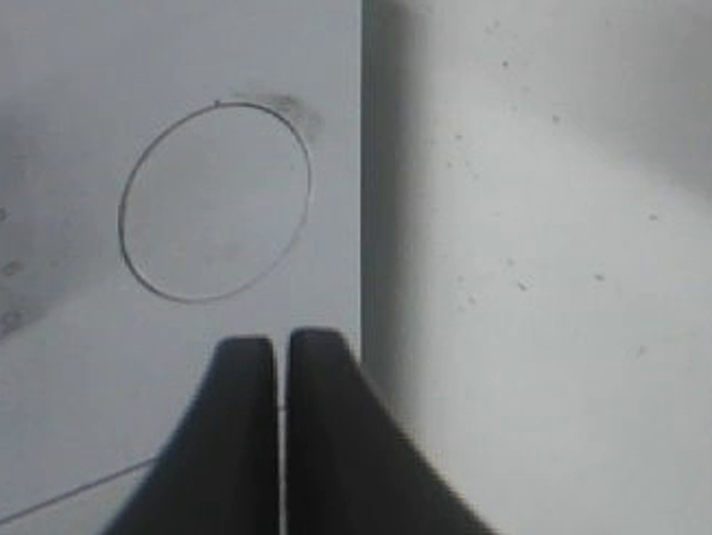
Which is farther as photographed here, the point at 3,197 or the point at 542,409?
the point at 542,409

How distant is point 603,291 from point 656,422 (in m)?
0.019

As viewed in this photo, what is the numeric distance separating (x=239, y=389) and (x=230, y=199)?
76 mm

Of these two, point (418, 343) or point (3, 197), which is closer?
point (3, 197)

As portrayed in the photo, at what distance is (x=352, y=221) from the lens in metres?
0.193

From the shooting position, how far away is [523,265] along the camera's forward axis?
0.595 feet

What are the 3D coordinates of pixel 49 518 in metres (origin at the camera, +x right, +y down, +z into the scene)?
(-0.052, 0.042, 0.187)

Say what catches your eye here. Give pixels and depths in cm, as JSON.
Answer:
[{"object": "round door button", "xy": [217, 204], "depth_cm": 17.4}]

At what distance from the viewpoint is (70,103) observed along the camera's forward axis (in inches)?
6.03

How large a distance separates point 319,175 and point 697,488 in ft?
0.239

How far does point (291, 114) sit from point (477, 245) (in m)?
0.040

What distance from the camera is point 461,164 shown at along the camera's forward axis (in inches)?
7.45

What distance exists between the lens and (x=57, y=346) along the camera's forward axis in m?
0.171

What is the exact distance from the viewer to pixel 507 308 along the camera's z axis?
187 millimetres

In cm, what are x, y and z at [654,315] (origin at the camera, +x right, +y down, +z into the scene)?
(4.1, 0.6, 15.9)

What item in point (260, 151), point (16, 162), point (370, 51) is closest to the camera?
point (16, 162)

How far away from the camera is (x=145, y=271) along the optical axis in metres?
0.173

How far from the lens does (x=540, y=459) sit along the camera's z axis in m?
0.188
